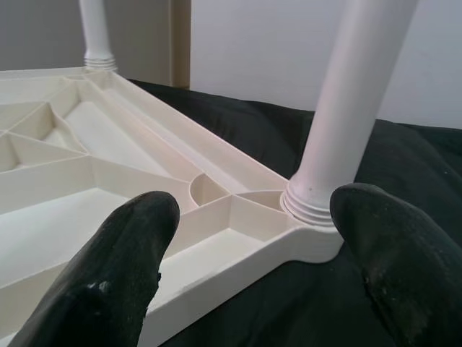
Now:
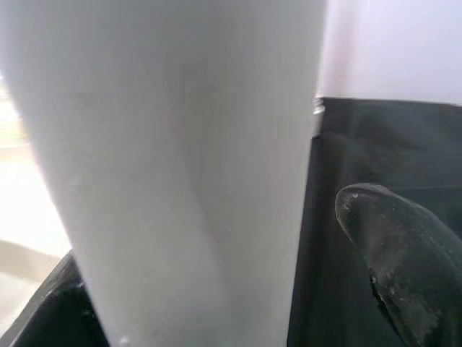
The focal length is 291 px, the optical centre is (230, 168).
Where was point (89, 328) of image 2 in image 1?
on the gripper
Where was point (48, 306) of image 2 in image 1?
on the gripper
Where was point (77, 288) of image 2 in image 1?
on the gripper
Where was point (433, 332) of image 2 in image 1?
on the gripper
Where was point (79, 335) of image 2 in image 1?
on the gripper
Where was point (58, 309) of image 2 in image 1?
on the gripper
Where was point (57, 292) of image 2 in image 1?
on the gripper
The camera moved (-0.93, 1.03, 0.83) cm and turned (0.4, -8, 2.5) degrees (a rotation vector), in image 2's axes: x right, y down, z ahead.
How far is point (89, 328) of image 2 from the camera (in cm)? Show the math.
Match in image 1: it moves with the camera, so can't triangulate
Depth by eye ≈ 6.7 cm
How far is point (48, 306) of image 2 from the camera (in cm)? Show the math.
Match in image 1: it moves with the camera, so can't triangulate
Depth by eye ≈ 5.9 cm
